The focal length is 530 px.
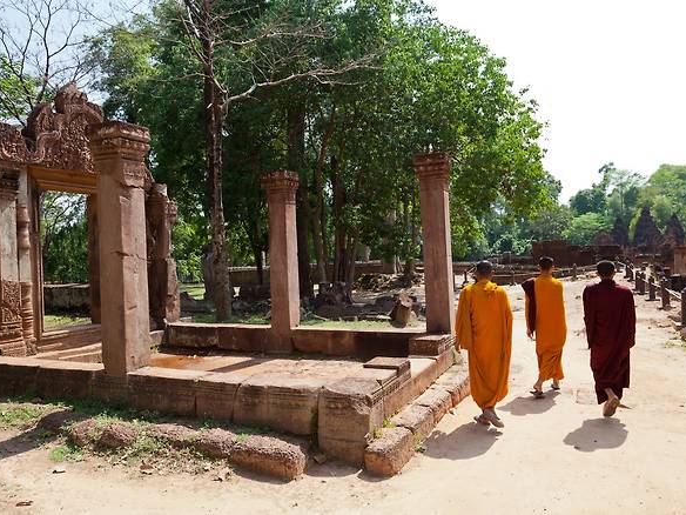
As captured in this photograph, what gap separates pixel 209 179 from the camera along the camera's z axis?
1330cm

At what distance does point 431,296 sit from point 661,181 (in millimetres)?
82100

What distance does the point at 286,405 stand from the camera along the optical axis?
4.60 m

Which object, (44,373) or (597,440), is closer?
(597,440)

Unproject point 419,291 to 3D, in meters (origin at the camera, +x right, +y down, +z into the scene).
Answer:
(3.18, 1.38, 21.82)

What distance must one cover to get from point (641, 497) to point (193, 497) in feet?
9.96

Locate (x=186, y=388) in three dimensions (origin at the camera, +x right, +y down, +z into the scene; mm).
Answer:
(-1503, 1255, 5034)

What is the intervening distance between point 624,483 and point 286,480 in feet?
7.93

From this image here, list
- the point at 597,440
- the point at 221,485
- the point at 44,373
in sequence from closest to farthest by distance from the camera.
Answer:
the point at 221,485 < the point at 597,440 < the point at 44,373

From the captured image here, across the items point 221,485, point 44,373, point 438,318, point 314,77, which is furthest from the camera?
point 314,77

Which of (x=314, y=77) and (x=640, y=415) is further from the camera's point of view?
(x=314, y=77)

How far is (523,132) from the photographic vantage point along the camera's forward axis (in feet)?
63.5

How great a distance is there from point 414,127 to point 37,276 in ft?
37.0

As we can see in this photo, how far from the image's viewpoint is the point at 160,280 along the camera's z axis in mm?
9542

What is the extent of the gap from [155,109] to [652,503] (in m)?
15.9

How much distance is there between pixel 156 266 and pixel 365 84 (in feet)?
27.4

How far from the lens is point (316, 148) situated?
1788 centimetres

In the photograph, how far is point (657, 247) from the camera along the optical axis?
1615 inches

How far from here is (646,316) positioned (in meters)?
12.8

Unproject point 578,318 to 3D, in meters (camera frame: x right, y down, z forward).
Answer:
(5.82, 1.49, 13.09)

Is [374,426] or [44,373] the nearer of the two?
[374,426]

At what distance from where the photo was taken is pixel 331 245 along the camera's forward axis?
26355 mm

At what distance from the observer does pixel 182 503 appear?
3.59 meters
